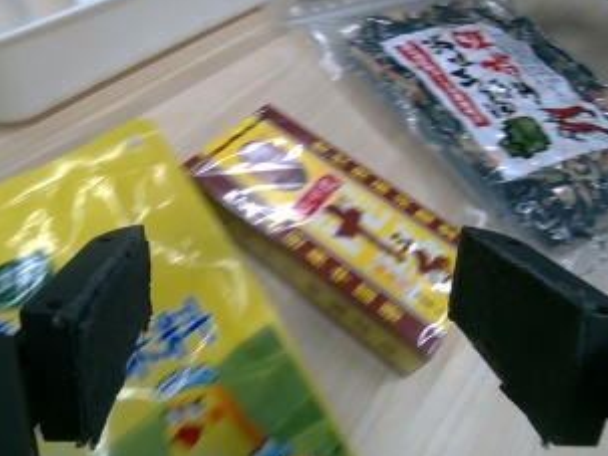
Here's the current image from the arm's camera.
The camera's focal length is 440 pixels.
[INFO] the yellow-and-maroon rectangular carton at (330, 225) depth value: 173 millimeters
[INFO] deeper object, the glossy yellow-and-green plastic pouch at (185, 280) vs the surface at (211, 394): the glossy yellow-and-green plastic pouch at (185, 280)
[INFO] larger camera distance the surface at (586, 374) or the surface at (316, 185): the surface at (316, 185)
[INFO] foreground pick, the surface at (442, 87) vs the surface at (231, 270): the surface at (231, 270)
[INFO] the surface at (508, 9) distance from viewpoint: 325 millimeters
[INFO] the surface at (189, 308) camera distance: 147 millimeters
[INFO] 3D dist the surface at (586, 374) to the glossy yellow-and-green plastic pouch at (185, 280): 119 millimeters
